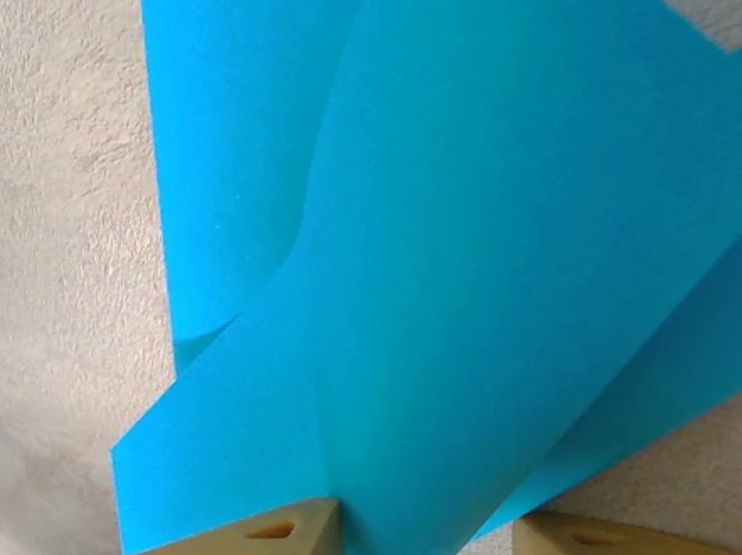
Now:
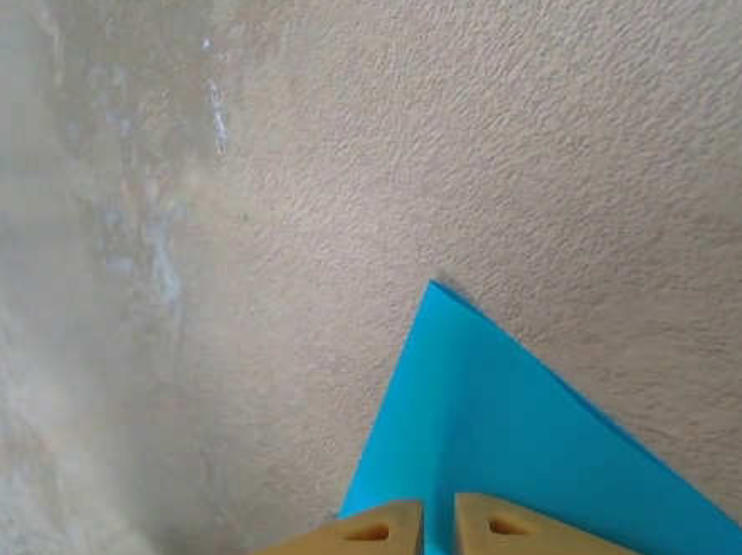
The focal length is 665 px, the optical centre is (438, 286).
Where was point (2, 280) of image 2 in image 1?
out of view
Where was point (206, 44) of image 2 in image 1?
out of view
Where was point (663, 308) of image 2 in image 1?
[64, 44]
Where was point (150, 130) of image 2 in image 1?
out of view
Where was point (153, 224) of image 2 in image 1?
out of view
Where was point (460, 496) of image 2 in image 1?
moved
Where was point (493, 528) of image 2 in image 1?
on the gripper
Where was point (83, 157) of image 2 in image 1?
out of view
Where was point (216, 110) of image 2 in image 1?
out of view
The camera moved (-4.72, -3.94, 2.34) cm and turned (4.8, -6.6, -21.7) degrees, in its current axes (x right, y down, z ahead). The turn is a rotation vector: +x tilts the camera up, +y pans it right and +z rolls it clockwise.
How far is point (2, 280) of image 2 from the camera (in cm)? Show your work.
Same point in image 1: out of view, so can't triangulate
Estimated depth ≈ 23.0 cm
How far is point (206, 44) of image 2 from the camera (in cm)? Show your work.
Same point in image 1: out of view, so can't triangulate
Estimated depth ≈ 11.3 cm
